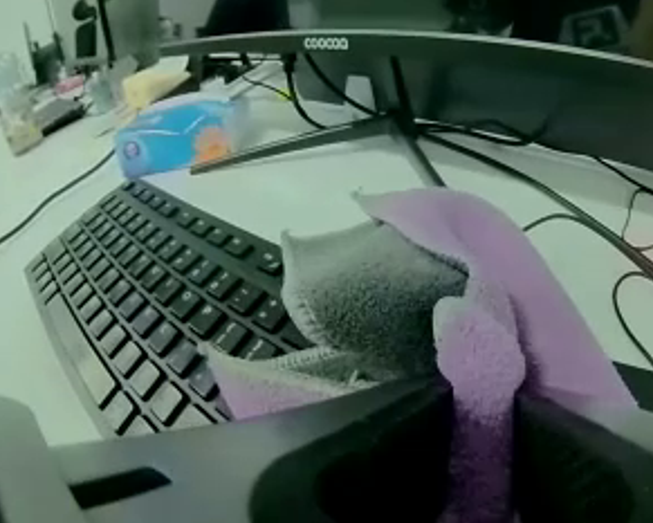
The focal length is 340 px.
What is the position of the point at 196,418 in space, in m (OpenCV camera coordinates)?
(-0.057, 0.064, 0.148)

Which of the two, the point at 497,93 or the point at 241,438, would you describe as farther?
the point at 497,93

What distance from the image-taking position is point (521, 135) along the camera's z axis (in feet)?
0.95

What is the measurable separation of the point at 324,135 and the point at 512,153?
19.4 centimetres

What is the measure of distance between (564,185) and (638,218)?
7.3cm

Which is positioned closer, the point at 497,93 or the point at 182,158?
the point at 497,93

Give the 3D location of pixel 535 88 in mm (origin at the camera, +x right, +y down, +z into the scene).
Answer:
(185, -166, 254)

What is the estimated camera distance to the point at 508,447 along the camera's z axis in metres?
0.09

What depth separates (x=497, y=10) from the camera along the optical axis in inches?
5.75

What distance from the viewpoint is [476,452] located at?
3.55 inches

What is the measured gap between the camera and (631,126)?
0.20 meters

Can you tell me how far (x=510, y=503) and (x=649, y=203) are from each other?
10.65 inches

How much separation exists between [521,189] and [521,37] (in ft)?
0.46

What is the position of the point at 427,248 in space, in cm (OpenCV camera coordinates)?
(3.5, -0.4, 12.0)

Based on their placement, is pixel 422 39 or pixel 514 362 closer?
pixel 514 362

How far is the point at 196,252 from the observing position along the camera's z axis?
222 millimetres

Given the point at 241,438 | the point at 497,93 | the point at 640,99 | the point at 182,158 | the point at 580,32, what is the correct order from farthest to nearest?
the point at 182,158 > the point at 497,93 > the point at 640,99 > the point at 580,32 > the point at 241,438

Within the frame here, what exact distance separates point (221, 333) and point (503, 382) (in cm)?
13.0

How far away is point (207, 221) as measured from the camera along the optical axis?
9.58 inches

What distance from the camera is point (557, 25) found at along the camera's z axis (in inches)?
4.98

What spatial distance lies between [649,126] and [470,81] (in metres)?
0.19

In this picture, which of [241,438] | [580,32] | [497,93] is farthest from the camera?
[497,93]

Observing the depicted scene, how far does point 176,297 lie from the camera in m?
0.20
